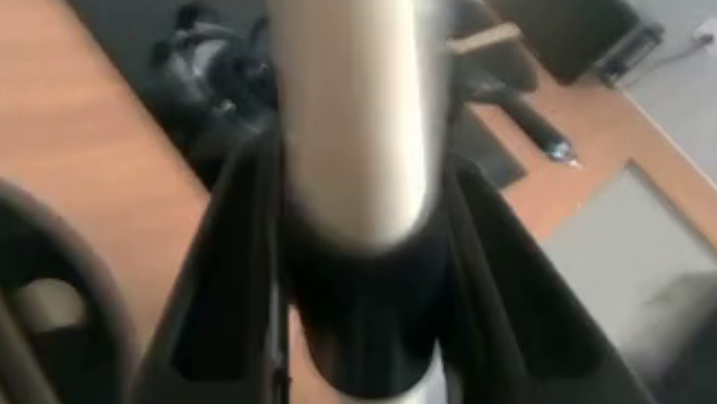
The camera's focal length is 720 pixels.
Operator: From this vantage point, how far off is the surface at 34,69 (cm)? Round it. Just the number.
Robot: 58
Operator: How far from the surface at 332,281 is the surface at 576,215 (cm)? Round it. Just the number.
Robot: 123
Operator: Depth estimate for the surface at 332,281, please. Give it in cm. Round it. Just the number.
Robot: 9
Operator: Distance of the surface at 671,157 from camera < 400 centimeters? Write 1 for yes and 0 for no.
Robot: 1
Operator: Now find how far the surface at 104,23 is from the surface at 34,69. Give it in cm. Round it. Just the number.
Robot: 10
Operator: Is the surface at 104,23 nearer than 40 centimeters to the camera or not? Write 1 for yes and 0 for no.
Robot: 0
